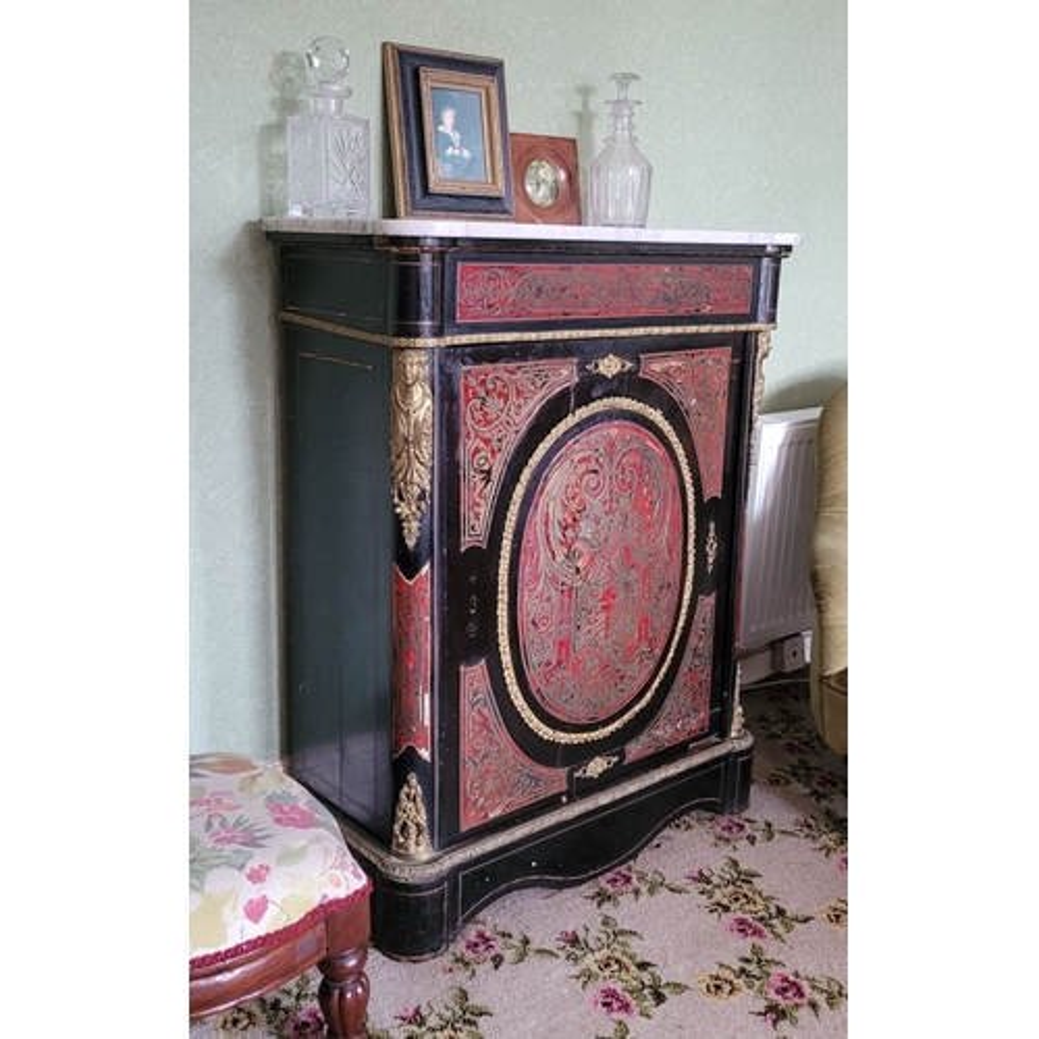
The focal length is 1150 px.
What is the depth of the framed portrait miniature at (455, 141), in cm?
211.1
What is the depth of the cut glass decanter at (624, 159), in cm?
225.6
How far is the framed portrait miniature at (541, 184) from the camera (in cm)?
233.4
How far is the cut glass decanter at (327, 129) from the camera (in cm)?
194.3
